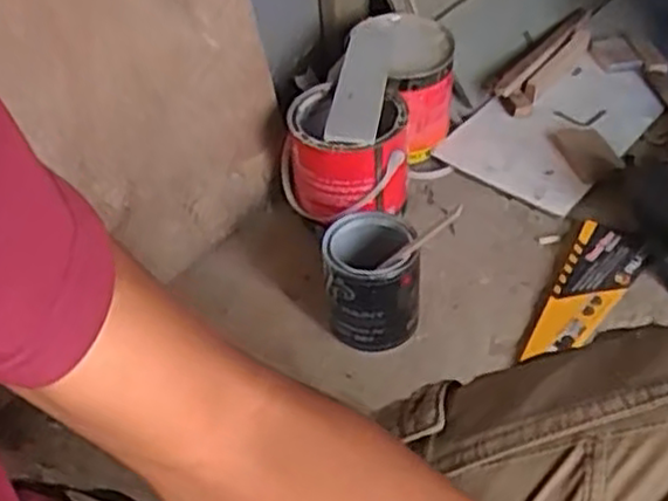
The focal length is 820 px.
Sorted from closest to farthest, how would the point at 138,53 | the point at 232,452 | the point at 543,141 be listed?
1. the point at 232,452
2. the point at 138,53
3. the point at 543,141

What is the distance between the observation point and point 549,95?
1.273 meters

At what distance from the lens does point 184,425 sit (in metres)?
0.323

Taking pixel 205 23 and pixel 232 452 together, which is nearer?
pixel 232 452

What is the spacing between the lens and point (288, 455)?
0.338 m

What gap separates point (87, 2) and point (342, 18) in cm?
49.4

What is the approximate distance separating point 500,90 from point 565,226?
9.82 inches

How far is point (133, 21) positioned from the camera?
886mm

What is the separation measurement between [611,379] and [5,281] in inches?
10.55

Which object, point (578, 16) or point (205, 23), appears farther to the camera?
point (578, 16)

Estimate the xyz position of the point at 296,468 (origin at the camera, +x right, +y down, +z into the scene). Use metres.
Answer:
(-0.015, 0.089, 0.338)

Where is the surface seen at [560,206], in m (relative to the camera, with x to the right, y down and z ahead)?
(0.307, -0.059, 1.101)

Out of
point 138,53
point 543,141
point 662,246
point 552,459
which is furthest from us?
point 543,141

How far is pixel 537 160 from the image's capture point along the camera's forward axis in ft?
3.813

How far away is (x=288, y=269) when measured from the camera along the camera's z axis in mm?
1072

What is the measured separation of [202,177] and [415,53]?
1.125ft

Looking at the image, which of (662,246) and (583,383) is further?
(662,246)

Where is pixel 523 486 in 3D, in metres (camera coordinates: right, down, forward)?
(0.088, 0.110, 0.380)

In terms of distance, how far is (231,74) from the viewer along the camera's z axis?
1030 millimetres

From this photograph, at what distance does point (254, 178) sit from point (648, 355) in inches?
30.47

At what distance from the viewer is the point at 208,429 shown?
0.329 meters

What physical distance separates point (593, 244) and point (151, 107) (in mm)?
566

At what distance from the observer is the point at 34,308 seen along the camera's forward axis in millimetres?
279
